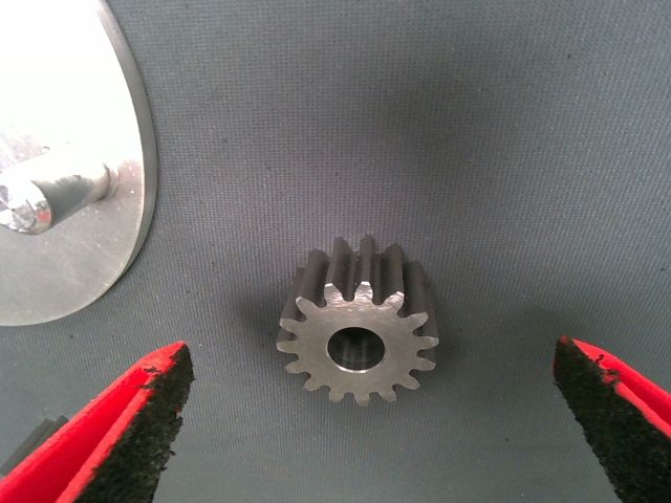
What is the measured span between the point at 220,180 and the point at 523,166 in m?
0.079

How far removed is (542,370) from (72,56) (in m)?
0.158

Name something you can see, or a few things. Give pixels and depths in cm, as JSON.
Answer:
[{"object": "flat-lying gear", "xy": [356, 320], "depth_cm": 10.6}, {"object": "disc", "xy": [94, 241], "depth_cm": 11.5}, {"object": "dark mat", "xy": [472, 137], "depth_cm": 9.8}]

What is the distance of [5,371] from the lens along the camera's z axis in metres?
0.158

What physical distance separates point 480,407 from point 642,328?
0.187 feet

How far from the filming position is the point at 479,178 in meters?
0.103

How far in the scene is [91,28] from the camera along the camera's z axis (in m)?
0.087

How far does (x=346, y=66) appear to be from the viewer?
3.64 inches

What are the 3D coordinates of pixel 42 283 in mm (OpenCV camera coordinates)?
(-94, 8, 126)

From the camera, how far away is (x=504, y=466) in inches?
6.25

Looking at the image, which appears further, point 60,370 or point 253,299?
point 60,370

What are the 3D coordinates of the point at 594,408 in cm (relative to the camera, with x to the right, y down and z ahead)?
(5.3, 3.1, 8.3)

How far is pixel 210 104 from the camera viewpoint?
0.099 m

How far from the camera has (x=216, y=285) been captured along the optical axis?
12.7 centimetres

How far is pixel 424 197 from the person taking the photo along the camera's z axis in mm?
107

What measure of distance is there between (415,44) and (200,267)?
0.281 feet

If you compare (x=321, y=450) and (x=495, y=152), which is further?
(x=321, y=450)

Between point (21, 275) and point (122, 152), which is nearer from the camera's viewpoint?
point (122, 152)
